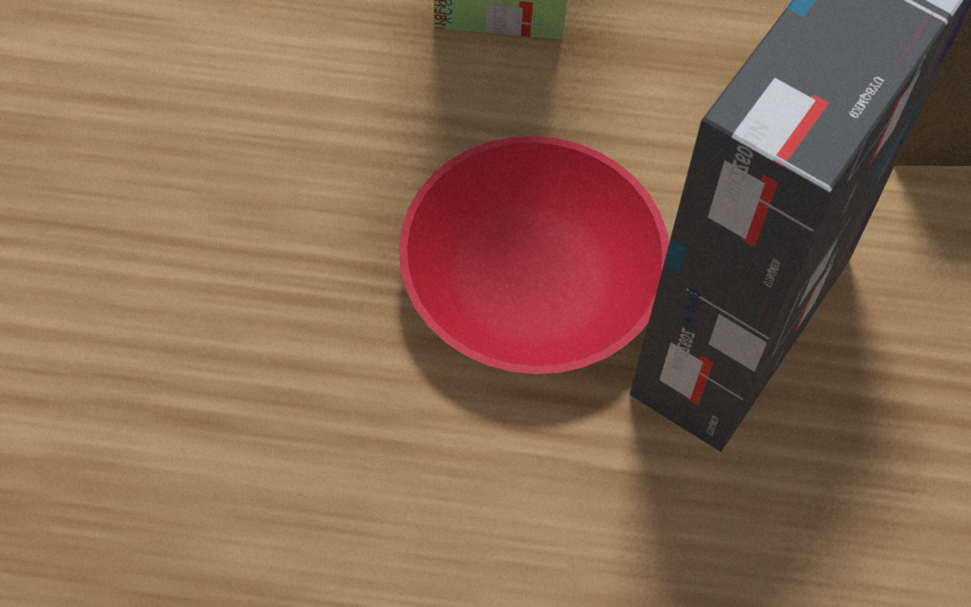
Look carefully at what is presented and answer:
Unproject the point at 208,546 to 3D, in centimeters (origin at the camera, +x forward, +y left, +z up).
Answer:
(54.9, 9.5, -8.3)

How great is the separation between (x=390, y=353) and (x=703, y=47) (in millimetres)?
186

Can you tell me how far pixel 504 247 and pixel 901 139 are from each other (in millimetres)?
156

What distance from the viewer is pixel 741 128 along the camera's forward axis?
0.419 meters

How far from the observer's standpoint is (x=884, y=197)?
62.0 centimetres

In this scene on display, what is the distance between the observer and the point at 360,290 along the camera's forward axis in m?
0.595

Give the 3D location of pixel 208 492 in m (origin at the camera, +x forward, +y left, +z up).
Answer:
(0.558, 0.096, -0.066)

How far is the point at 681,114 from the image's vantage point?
0.635 m

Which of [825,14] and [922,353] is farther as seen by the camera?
[922,353]

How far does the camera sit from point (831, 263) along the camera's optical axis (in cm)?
53.8

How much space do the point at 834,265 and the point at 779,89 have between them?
14.4cm

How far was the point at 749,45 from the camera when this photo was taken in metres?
0.651

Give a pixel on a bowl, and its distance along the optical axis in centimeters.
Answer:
(533,254), 60.0 centimeters

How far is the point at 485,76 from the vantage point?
2.103ft

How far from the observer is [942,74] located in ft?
1.879

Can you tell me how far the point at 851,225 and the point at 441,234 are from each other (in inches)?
6.01

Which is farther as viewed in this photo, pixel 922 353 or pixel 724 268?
pixel 922 353
